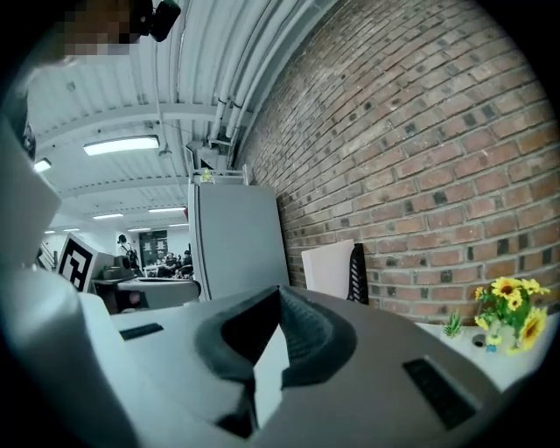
Between pixel (x=393, y=197) and pixel (x=204, y=208), the one that lies farther from the camera is pixel (x=204, y=208).
Pixel (x=339, y=215) sits 562 millimeters from the camera.
The depth of pixel (x=285, y=182) is 898 millimeters.
The camera sees pixel (x=303, y=140) at a depth of 704 millimeters.
Between pixel (x=165, y=235) and pixel (x=243, y=255), the greater distance from the camera belongs to pixel (x=165, y=235).
